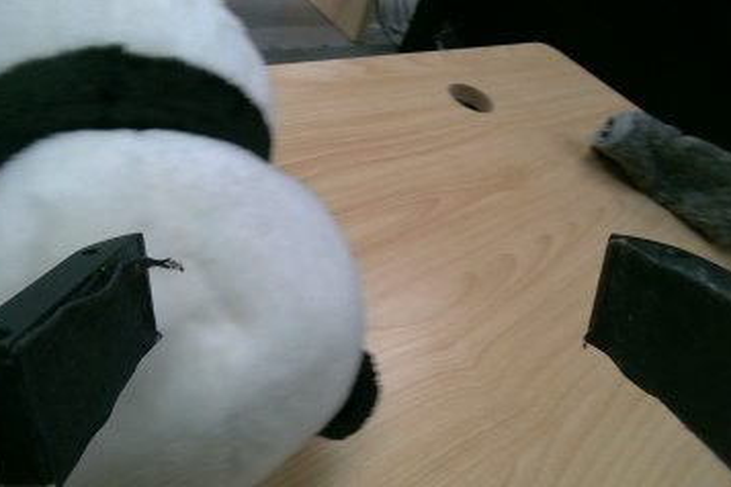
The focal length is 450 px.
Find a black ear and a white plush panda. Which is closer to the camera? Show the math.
Black ear: pixel (357, 410), depth ≈ 15.9 cm
White plush panda: pixel (82, 117), depth ≈ 13.4 cm
Depths: 13.4 < 15.9
Closer: white plush panda
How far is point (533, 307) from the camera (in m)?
0.28
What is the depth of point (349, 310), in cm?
13.7
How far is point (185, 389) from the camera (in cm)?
10.9
